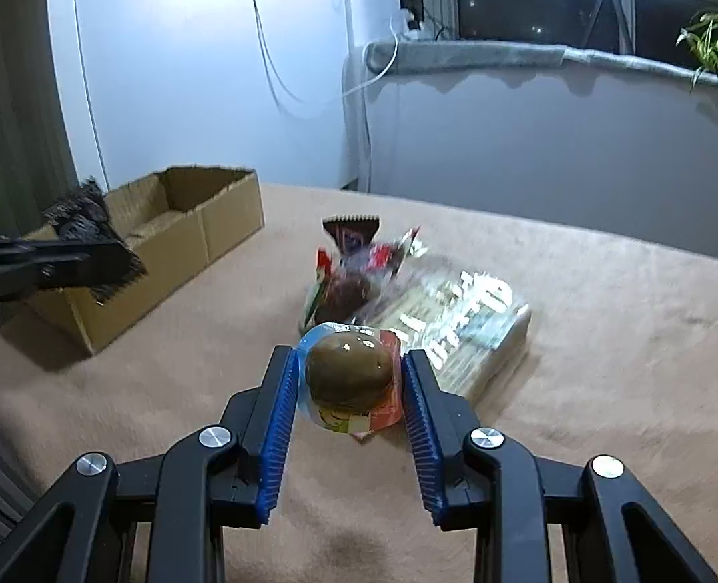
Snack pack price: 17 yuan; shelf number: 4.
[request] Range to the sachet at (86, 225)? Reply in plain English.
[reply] About 14.5 centimeters.
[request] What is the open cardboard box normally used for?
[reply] Holding or storing things
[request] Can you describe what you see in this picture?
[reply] Your gripper is holding a small packaged brown item above a pinkish-tan surface, with other plastic-wrapped packages and an open brown box behind it and another dark gripper at the left holding a dark wrapper.
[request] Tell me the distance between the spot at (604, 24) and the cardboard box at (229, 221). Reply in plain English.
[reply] About 148.3 centimeters, straight-line.
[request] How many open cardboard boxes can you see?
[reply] One
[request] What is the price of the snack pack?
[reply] 17 yuan
